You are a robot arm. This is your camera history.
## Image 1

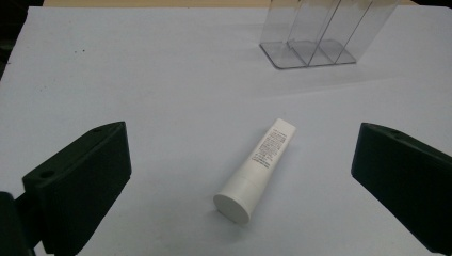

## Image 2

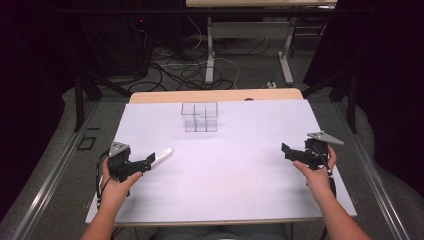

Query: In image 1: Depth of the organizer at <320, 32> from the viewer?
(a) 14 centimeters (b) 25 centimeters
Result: (b) 25 centimeters
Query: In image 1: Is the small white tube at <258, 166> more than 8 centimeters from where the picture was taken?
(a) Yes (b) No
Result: (a) Yes
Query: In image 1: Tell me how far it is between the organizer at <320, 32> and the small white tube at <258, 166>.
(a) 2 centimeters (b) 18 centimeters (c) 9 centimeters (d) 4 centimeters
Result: (b) 18 centimeters
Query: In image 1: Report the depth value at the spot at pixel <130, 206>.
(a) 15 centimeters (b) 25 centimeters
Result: (a) 15 centimeters
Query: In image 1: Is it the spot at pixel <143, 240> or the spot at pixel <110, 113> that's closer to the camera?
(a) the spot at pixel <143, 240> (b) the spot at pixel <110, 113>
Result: (a) the spot at pixel <143, 240>
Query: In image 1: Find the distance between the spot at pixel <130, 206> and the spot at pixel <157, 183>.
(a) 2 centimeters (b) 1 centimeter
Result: (a) 2 centimeters
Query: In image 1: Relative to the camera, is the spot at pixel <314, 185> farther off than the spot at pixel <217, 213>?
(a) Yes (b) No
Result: (a) Yes
